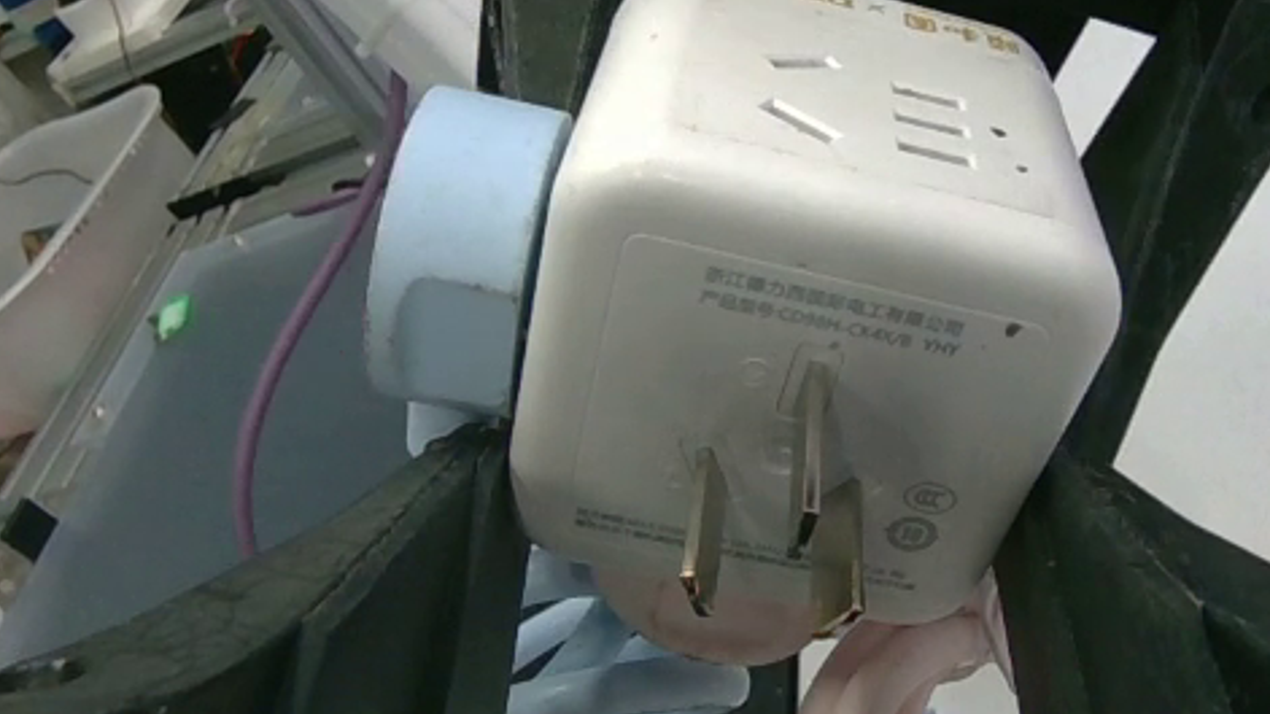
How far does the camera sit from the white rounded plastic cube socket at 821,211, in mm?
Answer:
108 millimeters
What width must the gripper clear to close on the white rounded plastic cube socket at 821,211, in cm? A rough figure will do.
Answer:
5 centimeters
